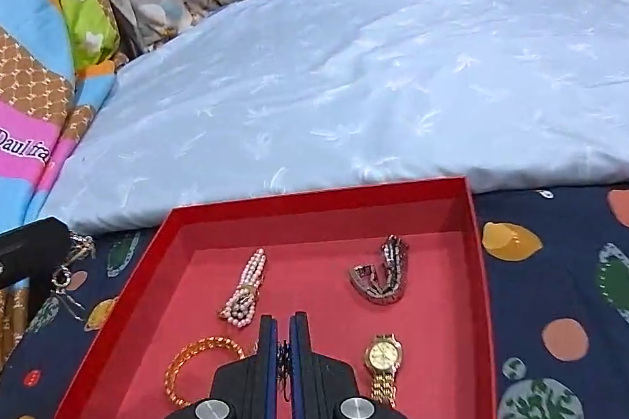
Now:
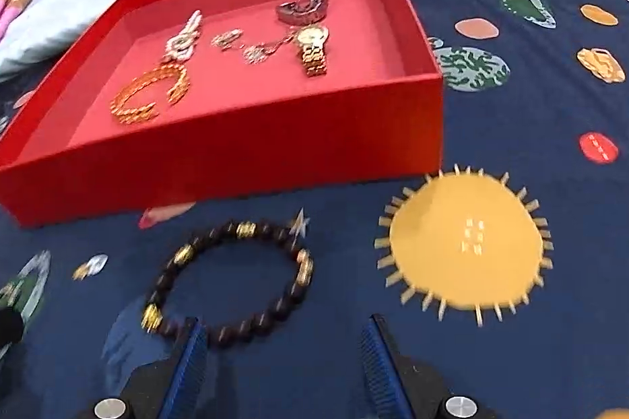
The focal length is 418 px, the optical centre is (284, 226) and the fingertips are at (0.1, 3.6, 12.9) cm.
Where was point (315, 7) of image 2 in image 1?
[393, 288]
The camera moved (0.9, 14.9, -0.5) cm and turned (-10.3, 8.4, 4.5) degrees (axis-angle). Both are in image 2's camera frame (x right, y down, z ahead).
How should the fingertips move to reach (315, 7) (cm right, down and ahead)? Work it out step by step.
Same point in image 1: (393, 288)
Lens distortion: too large to triangulate
Estimated depth ≈ 28.0 cm
Right of the camera ≈ 2.3 cm
Down from the camera ≈ -16.3 cm
From the fingertips = (right, down, depth) - fingertips = (2.3, -16.3, 28.0) - (0.1, 3.6, 12.9) = (2.2, -19.9, 15.1) cm
Between the fingers? no
